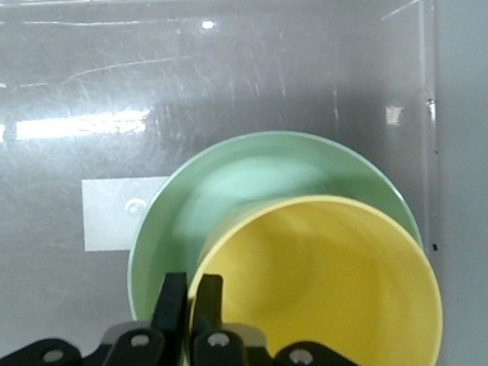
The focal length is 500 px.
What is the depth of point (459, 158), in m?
0.232
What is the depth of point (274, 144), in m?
0.208
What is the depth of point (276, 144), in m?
0.208
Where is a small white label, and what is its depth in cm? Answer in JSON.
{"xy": [113, 203], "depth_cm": 24.7}
